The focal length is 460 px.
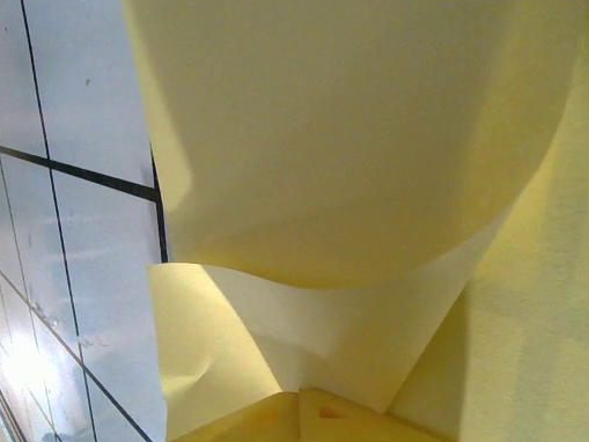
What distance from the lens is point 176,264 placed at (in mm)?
115

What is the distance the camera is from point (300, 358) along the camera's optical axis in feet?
0.29

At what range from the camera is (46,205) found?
213 millimetres

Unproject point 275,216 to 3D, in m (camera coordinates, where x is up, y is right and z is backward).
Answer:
(0.001, -0.004, -0.089)

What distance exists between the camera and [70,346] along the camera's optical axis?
9.18 inches

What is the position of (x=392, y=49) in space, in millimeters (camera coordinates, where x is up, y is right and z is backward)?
(24, 14, -65)

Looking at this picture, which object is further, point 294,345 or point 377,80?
point 294,345

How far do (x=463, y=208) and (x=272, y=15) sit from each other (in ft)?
0.15

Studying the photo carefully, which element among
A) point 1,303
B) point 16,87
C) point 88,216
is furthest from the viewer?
point 1,303

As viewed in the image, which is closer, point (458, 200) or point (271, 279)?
point (458, 200)

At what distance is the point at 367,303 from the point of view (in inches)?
2.98

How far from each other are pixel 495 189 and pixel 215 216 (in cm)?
6.4

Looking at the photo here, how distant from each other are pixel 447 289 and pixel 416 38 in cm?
3.5

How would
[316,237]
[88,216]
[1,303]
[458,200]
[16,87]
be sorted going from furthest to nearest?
1. [1,303]
2. [16,87]
3. [88,216]
4. [316,237]
5. [458,200]

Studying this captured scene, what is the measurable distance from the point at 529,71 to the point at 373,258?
0.113ft

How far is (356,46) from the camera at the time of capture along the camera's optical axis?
0.226 ft

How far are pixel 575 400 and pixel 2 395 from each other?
0.64 m

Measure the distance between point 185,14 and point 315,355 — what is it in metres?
0.07

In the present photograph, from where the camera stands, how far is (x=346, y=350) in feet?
0.26

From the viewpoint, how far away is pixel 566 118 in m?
0.05

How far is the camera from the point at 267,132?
8.6 cm

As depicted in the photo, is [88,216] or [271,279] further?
[88,216]

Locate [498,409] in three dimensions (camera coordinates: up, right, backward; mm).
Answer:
(-26, 28, -62)
